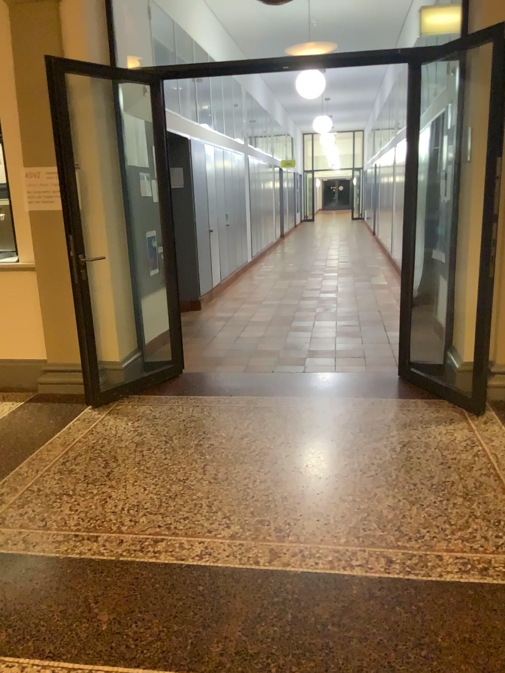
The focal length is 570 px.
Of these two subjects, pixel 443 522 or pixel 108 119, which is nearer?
pixel 443 522

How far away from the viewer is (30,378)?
4448 mm

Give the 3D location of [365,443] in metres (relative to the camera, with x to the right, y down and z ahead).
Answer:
(0.65, 0.62, 3.31)

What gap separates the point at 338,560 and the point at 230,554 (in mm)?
438

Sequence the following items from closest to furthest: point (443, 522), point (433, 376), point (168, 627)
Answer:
point (168, 627) < point (443, 522) < point (433, 376)

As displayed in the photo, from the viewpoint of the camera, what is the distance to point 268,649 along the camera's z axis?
1860 millimetres

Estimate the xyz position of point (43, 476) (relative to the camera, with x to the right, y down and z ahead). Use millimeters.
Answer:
(-1119, 749, 3082)

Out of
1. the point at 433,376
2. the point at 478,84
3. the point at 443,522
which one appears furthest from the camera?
the point at 433,376

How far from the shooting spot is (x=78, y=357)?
13.8 ft

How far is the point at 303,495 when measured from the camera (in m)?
2.79

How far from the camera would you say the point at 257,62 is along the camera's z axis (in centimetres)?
426

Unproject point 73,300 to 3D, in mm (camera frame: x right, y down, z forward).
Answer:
(-1301, -261, 4168)

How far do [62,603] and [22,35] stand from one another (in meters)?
3.63

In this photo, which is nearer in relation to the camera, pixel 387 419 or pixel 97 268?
pixel 387 419

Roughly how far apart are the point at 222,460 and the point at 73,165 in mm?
2227

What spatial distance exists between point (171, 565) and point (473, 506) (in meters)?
1.38

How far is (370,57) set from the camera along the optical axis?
4018mm

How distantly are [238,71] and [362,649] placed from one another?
12.6 feet

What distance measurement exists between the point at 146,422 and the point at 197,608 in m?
1.83

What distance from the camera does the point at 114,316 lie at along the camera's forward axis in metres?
4.45

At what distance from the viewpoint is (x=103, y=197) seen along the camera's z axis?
4.16 m

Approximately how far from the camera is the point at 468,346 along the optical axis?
4021 mm

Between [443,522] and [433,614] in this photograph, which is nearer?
[433,614]
